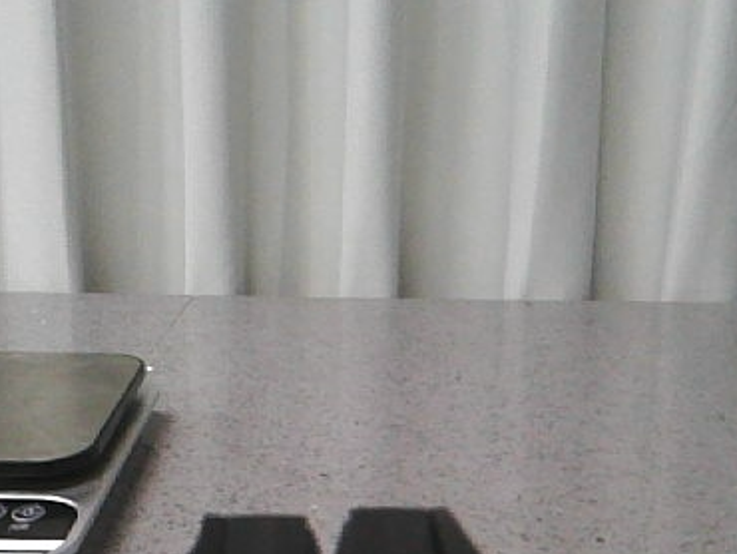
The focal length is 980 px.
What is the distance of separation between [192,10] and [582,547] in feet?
1.725

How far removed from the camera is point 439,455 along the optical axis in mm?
486

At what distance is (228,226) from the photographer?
2.637ft

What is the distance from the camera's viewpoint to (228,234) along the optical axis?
805 mm

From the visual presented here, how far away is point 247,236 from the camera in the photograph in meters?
0.819

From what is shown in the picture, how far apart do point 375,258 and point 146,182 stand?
201mm

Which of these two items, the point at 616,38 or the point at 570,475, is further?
the point at 616,38

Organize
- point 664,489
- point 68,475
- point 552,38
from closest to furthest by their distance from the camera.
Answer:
point 68,475, point 664,489, point 552,38

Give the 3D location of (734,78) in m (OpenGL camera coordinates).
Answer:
(0.272, 0.147, -0.766)

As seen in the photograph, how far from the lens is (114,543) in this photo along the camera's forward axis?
1.262 ft

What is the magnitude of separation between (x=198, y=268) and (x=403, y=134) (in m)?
0.200

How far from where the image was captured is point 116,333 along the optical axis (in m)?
0.688

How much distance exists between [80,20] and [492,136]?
1.117ft

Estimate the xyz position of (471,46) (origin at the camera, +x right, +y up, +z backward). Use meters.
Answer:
(0.079, 0.177, -0.776)

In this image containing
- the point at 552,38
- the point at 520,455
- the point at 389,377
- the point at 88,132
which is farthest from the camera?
the point at 88,132

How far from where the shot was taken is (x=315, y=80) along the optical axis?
78.6 cm

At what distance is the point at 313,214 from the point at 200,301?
0.118m

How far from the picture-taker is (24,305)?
765mm

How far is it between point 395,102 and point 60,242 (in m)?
0.296

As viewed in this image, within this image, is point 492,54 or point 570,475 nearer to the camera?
point 570,475

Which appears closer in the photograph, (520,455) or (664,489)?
(664,489)

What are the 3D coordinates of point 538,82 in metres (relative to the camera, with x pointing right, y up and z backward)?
(0.128, 0.146, -0.759)

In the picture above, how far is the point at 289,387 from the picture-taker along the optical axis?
1.914ft
